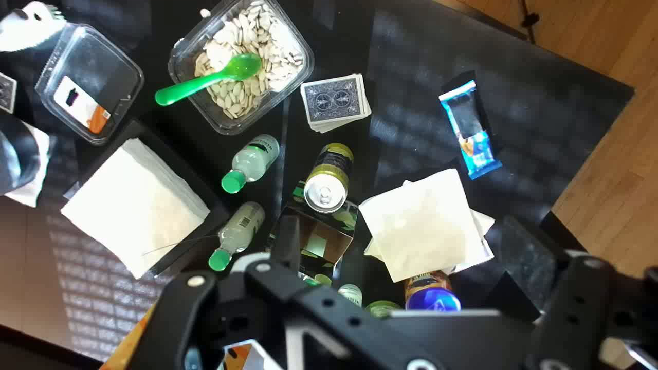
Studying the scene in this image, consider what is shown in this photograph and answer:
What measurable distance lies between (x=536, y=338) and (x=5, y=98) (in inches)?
33.98

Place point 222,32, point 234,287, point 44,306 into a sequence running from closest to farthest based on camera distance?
point 234,287 → point 222,32 → point 44,306

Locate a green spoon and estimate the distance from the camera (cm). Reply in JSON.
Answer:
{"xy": [208, 81], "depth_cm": 52.4}

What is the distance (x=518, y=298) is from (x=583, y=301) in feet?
2.462

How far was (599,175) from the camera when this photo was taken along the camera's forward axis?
1.373 meters

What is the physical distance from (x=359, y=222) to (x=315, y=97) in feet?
0.764

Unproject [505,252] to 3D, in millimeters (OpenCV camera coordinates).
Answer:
(73, 27, 159)

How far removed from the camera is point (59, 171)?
0.708m

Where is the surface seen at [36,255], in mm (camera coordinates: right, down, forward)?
(-625, 144, 800)

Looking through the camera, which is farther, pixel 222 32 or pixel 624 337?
pixel 222 32

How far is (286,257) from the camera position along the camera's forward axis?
12.5 cm

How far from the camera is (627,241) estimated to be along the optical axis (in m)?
1.463

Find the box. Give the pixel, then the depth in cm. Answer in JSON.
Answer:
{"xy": [260, 110], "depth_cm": 54.3}

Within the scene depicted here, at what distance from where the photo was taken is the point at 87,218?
2.064 ft

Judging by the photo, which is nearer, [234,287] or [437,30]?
[234,287]

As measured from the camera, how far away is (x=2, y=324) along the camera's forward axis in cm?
90.3

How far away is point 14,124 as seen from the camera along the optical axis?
0.646m

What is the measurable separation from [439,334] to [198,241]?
671 millimetres

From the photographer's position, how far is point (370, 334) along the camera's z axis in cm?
8.1
